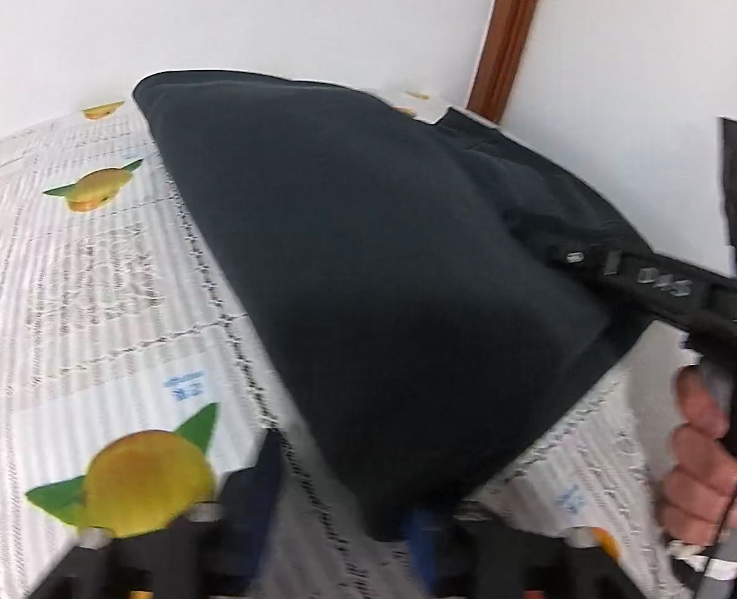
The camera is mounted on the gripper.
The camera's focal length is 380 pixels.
Which is closest to the camera between the spot at (110, 154) and the spot at (184, 324)?
Answer:
the spot at (184, 324)
Would the spot at (233, 371) be more than 8 cm from the camera in this shot? Write 1 for yes and 0 for no.
Answer:
1
Tell me the distance between the camera and the fruit-print tablecloth at pixel (51, 308). Give it in centimetres.
Answer:
14.1 cm
From where this photo was taken, how far away is the spot at (88, 168) in centimetres?
Answer:
24.0 cm
